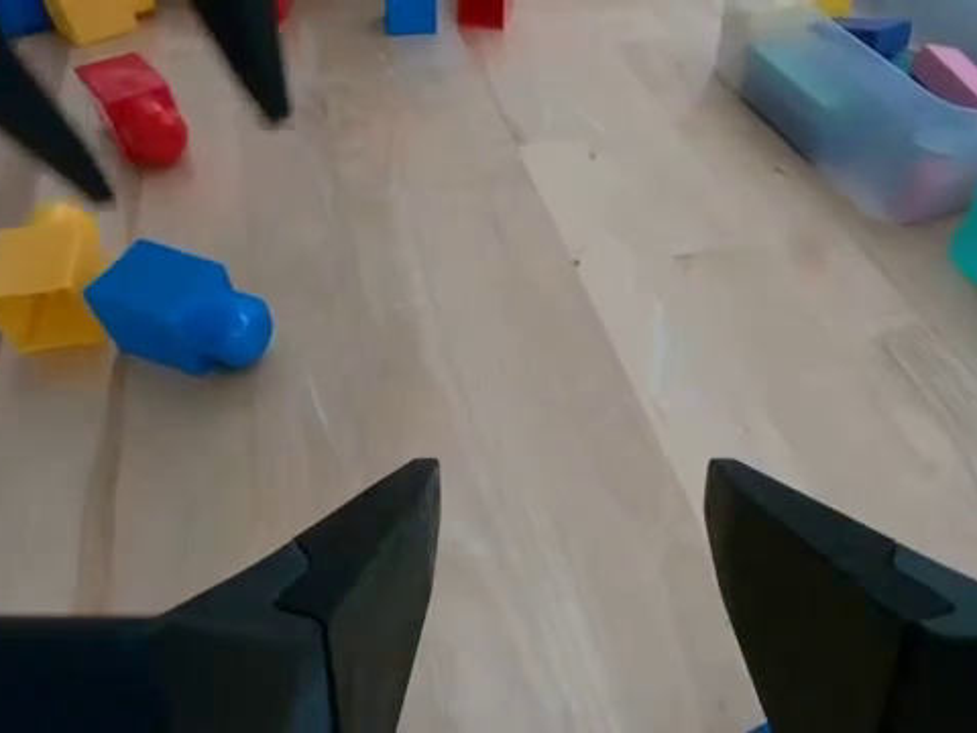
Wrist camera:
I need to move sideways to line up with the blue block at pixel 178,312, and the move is 12.8 centimeters left.
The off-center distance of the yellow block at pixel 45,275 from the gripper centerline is 17.9 centimeters left.
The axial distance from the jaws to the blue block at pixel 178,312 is 12.9 centimeters.
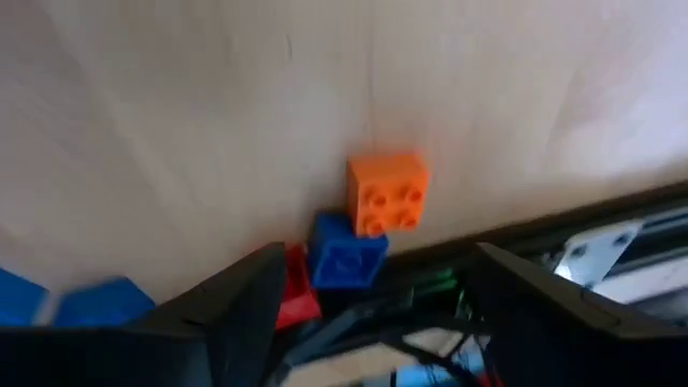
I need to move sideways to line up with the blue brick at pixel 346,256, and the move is 1.0 centimeters left.
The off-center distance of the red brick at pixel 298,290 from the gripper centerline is 3.3 centimeters left.
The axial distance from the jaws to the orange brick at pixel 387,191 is 4.3 centimeters.
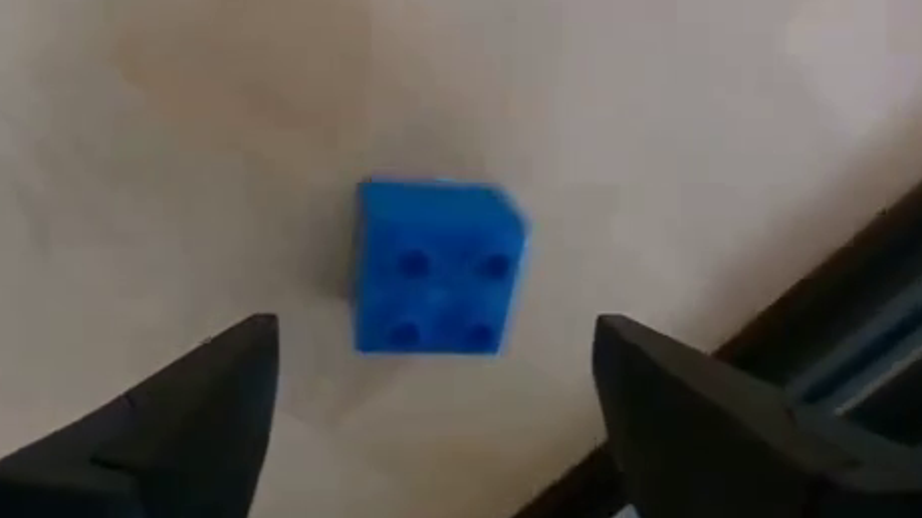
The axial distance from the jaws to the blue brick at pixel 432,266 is 2.0 centimeters.
